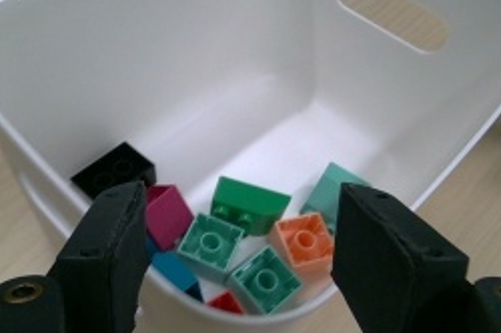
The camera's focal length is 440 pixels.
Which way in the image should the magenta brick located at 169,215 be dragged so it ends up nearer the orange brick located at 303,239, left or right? right
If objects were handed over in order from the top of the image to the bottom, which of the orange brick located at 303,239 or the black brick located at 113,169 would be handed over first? the black brick
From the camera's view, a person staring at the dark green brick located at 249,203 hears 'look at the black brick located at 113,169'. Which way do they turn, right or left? left
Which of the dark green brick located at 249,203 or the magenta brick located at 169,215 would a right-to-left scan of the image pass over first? the dark green brick
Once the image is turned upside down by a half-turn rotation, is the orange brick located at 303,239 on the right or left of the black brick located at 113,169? left
